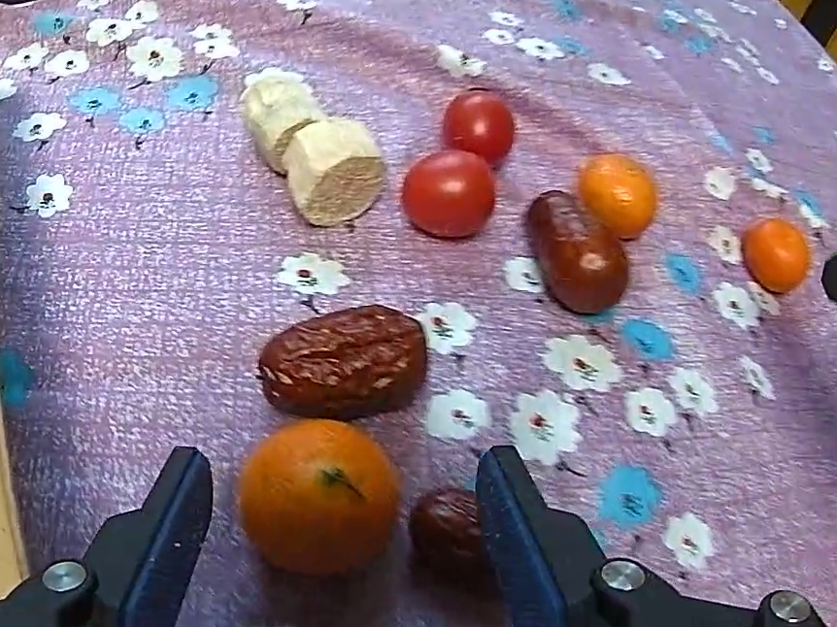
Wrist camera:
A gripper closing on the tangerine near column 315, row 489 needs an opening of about 3 centimeters.
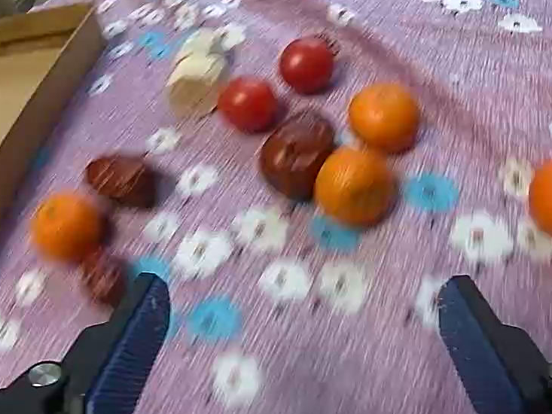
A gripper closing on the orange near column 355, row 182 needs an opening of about 3 centimeters.
